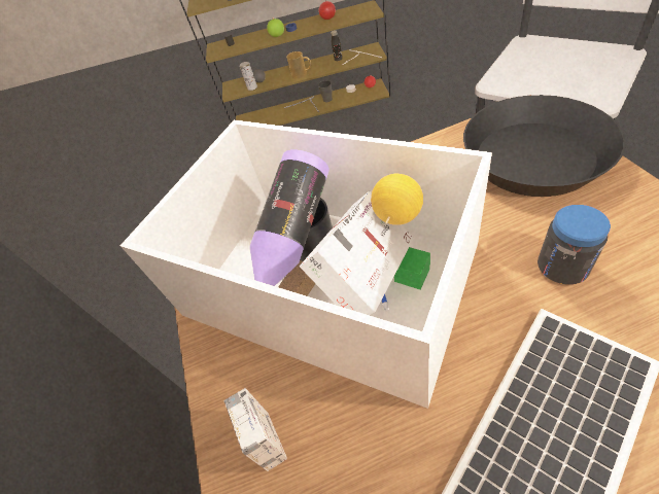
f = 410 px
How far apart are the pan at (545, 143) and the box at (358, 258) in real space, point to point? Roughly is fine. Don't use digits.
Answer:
forty-six centimetres
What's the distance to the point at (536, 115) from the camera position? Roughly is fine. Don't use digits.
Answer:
seventy-five centimetres
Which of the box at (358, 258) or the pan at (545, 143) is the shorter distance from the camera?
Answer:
the box
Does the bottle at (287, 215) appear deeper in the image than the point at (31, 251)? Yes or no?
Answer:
no
